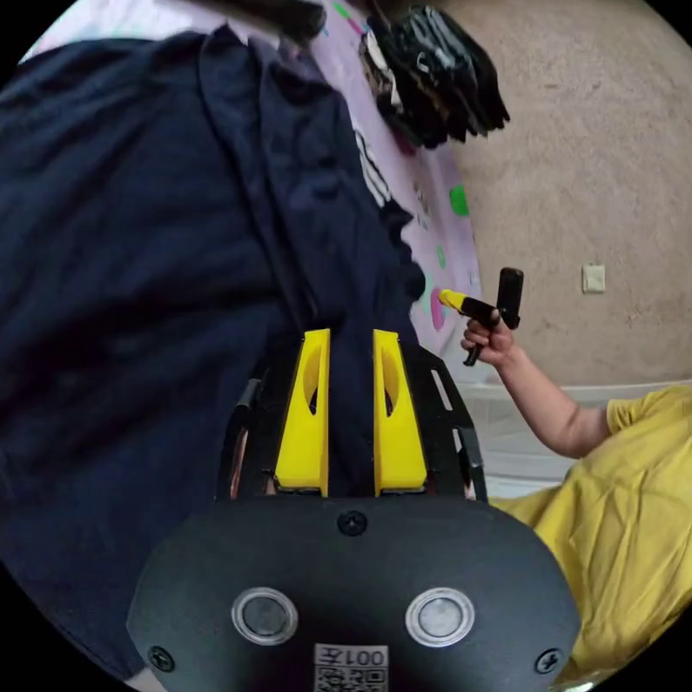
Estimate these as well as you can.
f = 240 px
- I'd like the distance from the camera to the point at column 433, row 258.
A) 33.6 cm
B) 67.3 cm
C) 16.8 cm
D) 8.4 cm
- B
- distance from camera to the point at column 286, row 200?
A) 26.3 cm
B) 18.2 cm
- B
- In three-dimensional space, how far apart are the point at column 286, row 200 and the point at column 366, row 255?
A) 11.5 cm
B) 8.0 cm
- A
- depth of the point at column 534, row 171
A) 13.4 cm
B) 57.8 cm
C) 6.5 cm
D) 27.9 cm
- B
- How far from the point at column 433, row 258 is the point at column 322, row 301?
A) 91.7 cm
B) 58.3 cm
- B
